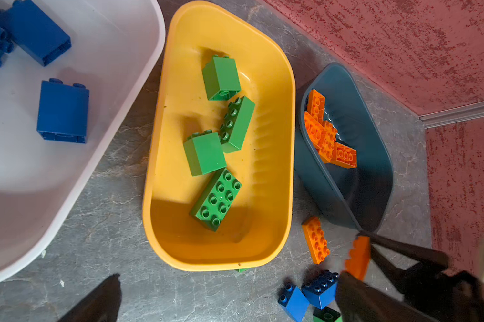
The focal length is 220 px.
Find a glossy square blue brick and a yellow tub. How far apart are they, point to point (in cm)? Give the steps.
Glossy square blue brick: pixel (64, 100), depth ≈ 17.5 cm
Yellow tub: pixel (208, 32), depth ≈ 25.0 cm
Difference across the image ≈ 14.4 cm
Depth difference = 25.0 - 17.5 = 7.5 cm
Distance = √(difference across the image² + depth difference²) = √(14.4² + 7.5²) = 16.2 cm
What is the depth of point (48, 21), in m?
0.188
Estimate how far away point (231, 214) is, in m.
0.284
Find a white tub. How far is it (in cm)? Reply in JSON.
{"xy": [4, 181], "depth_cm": 17.5}
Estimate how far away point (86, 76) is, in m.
0.212
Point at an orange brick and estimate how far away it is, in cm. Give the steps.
Position in the image: (312, 226)
Edges: (309, 218), (322, 260)
Size in the image = √((322 - 309)² + (260 - 218)²) = 44 px
Real size ≈ 6.7 cm
Distance from the camera = focal length × real size / size in the image = 220 × 6.7 / 44 = 33.5 cm
